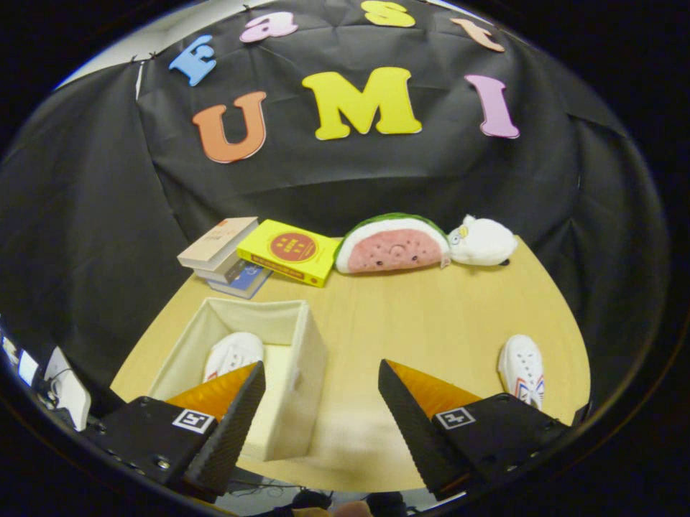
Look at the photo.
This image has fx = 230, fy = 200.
The camera depth at point 223,284 is 61.3 cm.
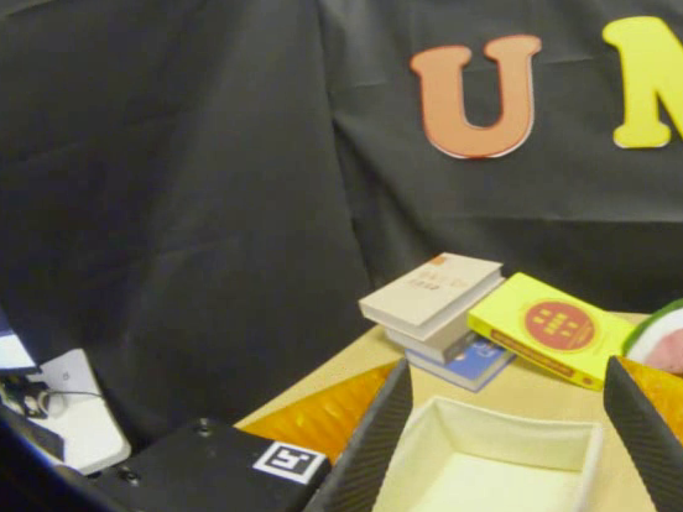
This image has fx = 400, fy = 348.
The camera depth at the yellow box @ 553,329 is 59.4 cm.
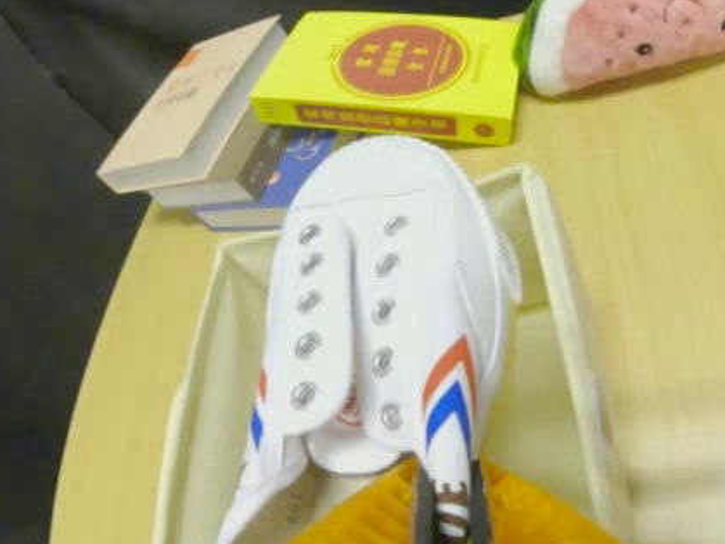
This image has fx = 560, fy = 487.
The camera depth at the yellow book @ 391,73 is 53.5 cm.
